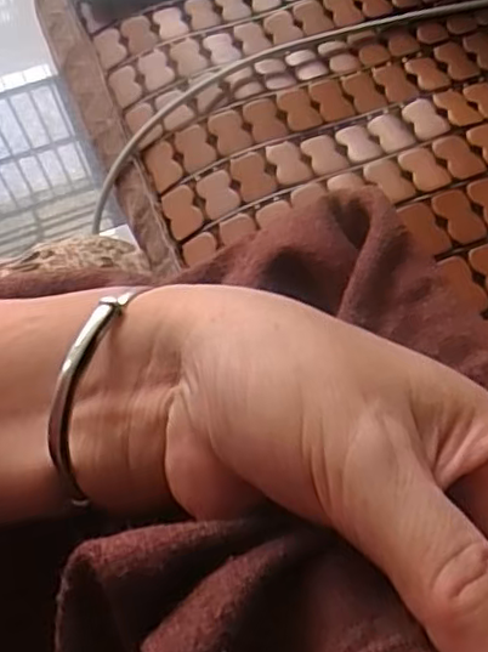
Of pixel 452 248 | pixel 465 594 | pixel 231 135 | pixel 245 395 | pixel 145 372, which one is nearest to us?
pixel 465 594

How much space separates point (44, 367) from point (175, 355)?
0.045m

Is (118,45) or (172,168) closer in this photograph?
(172,168)

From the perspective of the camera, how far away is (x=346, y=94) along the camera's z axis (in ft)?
1.149

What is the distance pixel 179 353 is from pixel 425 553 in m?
0.077

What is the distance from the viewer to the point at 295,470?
0.520 feet

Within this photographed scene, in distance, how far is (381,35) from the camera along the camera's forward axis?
0.368 meters

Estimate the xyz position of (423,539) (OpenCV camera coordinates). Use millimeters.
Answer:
(35, 41, 144)

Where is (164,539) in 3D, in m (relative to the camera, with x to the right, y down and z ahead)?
(-0.018, 0.049, 0.180)

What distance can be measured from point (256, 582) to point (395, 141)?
23.0 centimetres

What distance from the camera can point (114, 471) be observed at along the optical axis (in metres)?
0.200

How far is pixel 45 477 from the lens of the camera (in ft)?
0.681

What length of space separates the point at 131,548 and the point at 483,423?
8.7 centimetres

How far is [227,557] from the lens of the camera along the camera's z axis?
0.177 meters

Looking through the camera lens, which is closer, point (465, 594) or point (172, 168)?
point (465, 594)

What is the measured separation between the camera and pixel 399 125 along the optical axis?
0.340 metres

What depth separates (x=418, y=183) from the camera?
317mm

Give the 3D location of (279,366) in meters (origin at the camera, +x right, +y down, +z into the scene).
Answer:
(0.008, 0.009, 0.166)

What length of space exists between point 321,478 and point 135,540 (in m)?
0.052

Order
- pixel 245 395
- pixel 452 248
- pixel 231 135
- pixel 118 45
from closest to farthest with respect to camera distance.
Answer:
pixel 245 395 < pixel 452 248 < pixel 231 135 < pixel 118 45

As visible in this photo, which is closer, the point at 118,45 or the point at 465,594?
the point at 465,594

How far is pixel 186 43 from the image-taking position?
377 millimetres

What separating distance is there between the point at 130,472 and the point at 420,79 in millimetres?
255
